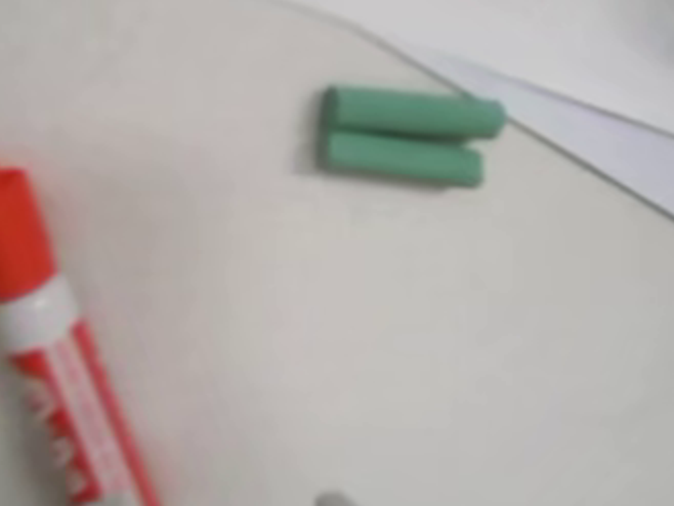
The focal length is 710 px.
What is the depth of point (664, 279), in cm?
20.8
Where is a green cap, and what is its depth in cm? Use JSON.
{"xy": [351, 109], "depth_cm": 16.7}
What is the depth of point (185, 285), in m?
0.18
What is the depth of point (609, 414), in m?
0.21
